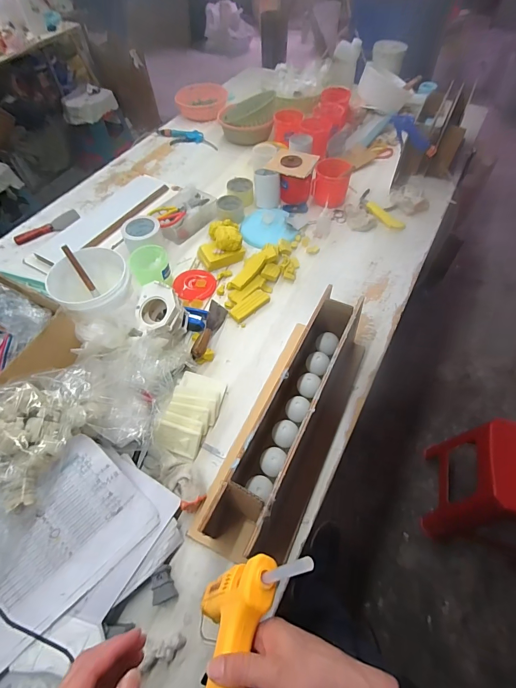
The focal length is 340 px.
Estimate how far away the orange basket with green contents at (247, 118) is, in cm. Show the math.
Endpoints: (218, 118), (273, 118)
True size ≈ 22.1 cm
Size in the image = 273 - 218 = 55 px
Depth = focal length * true size / size in the image = 340 * 22.1 / 55 = 136.6 cm
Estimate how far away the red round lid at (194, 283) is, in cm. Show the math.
Endpoints: (172, 286), (216, 286)
True size ≈ 12.5 cm
Size in the image = 216 - 172 = 44 px
Depth = focal length * true size / size in the image = 340 * 12.5 / 44 = 96.6 cm
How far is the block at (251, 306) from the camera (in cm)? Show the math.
Endpoints: (232, 318), (267, 292)
True size ≈ 11.6 cm
Size in the image = sqrt((267 - 232)^2 + (318 - 292)^2) = 44 px
Depth = focal length * true size / size in the image = 340 * 11.6 / 44 = 89.6 cm
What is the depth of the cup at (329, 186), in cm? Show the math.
Endpoints: (331, 157), (331, 209)
True size ≈ 16.9 cm
Size in the image = 209 - 157 = 52 px
Depth = focal length * true size / size in the image = 340 * 16.9 / 52 = 110.5 cm
